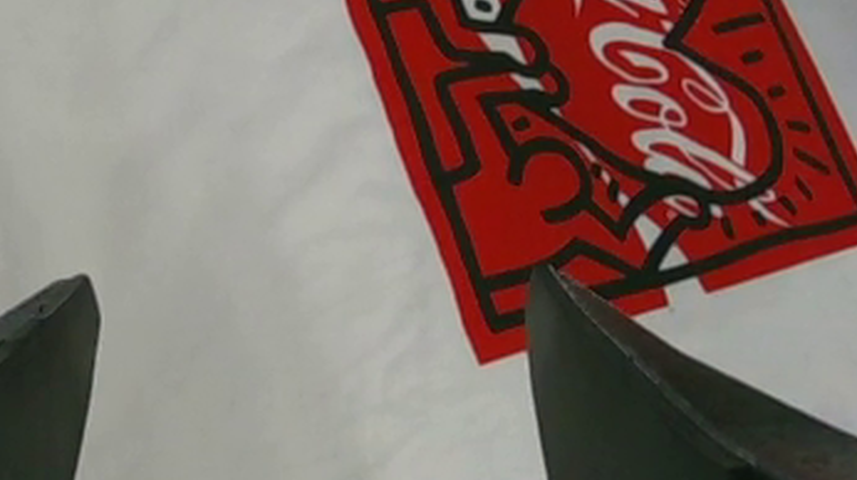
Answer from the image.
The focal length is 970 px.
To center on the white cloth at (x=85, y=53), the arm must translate left.
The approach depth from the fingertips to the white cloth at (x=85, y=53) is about 204 mm.
